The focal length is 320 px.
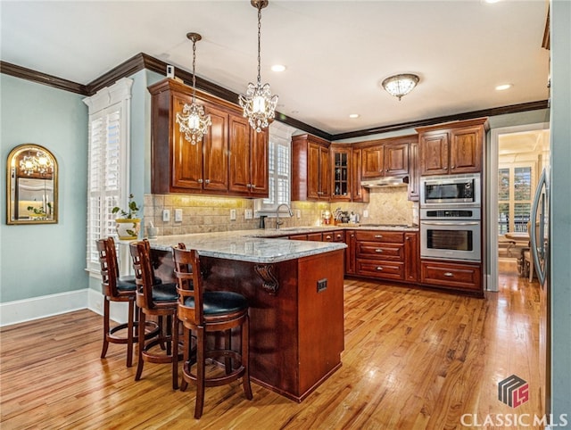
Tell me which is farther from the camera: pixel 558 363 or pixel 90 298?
pixel 90 298

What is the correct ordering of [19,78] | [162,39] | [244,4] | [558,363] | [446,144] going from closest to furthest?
[558,363], [244,4], [162,39], [19,78], [446,144]

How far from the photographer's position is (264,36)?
282cm

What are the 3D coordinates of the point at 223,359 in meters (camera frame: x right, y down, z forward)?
(-0.48, 1.13, 2.46)

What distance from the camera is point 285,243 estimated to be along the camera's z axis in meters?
2.51

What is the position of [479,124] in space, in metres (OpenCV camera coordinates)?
(2.73, -1.27, 4.44)

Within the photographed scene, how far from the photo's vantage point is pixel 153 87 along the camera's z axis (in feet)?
10.6

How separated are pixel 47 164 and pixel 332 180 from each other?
4.31m

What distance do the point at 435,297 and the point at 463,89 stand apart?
280cm

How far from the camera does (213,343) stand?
2.53 metres

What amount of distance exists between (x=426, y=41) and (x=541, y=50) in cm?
118

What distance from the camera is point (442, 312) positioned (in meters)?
3.76

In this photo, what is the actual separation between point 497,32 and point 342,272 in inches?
98.7

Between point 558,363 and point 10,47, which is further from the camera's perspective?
point 10,47

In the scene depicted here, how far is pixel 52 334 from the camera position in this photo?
3.11 meters

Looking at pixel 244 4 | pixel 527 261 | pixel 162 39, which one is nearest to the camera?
pixel 244 4

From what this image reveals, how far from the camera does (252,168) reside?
4113 mm

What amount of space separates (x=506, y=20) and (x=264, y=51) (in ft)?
6.82

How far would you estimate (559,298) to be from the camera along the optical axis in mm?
1423

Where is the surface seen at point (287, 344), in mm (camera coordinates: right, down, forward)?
(14, 840, 2041)

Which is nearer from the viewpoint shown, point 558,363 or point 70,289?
point 558,363

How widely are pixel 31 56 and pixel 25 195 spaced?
1.46 metres

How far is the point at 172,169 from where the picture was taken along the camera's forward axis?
3170mm
